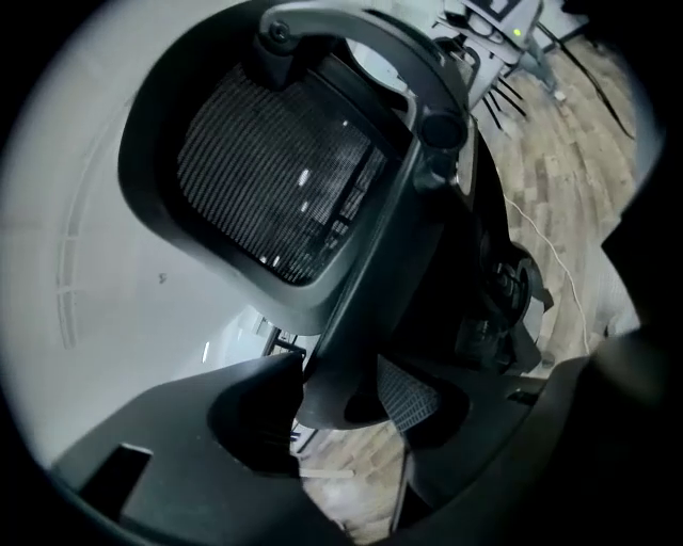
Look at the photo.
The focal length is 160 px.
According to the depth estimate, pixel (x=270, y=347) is 1.44 m from the camera.
